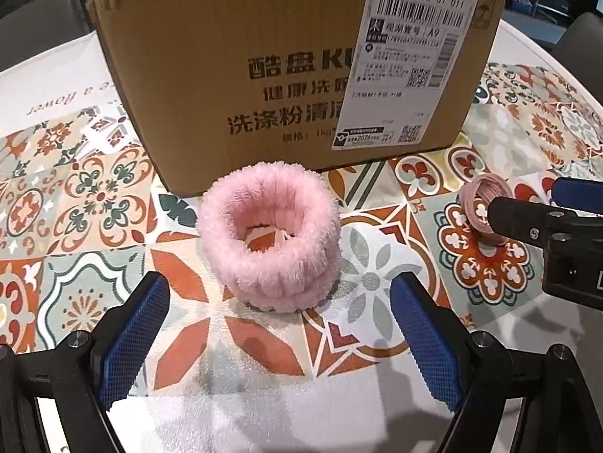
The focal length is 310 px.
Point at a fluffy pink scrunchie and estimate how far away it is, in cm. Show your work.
Location: (293, 275)
Endpoints: (200, 236), (339, 236)
Size in pixels = 339 - 200 = 139 px
True size ≈ 6.4 cm
Depth = focal length · true size / size in pixels = 310 · 6.4 / 139 = 14.3 cm
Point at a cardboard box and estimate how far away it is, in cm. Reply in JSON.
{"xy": [205, 24], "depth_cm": 12.3}
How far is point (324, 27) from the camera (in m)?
0.135
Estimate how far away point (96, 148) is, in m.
0.257
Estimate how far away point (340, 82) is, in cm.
16.3
